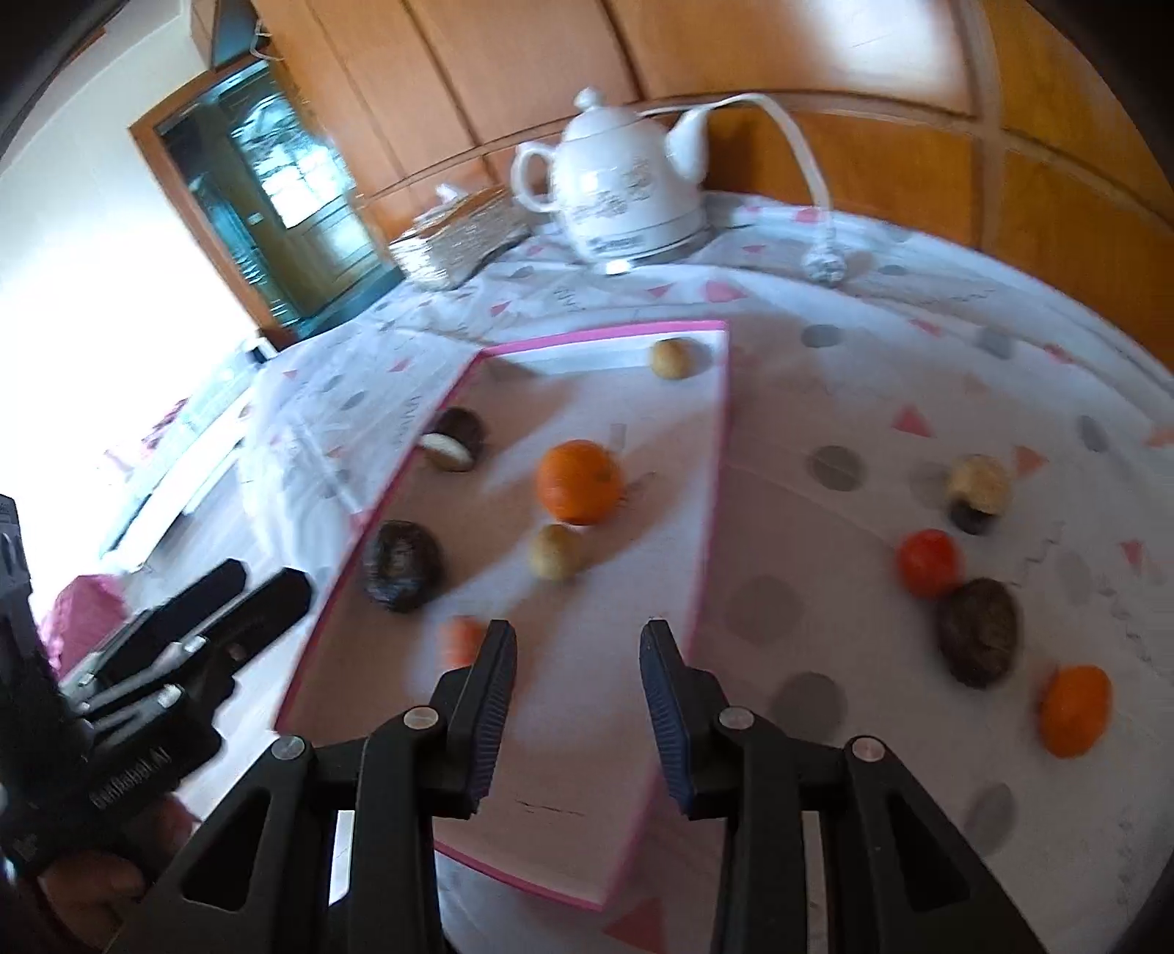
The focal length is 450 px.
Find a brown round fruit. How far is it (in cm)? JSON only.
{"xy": [556, 551], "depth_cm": 19.2}
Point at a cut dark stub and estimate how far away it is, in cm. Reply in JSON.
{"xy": [454, 442], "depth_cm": 25.9}
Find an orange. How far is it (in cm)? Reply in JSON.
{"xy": [580, 481], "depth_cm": 19.9}
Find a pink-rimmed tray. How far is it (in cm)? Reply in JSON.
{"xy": [556, 829], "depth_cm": 14.0}
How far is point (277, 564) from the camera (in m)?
0.348
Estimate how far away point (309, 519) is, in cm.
32.1
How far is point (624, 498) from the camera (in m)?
0.225
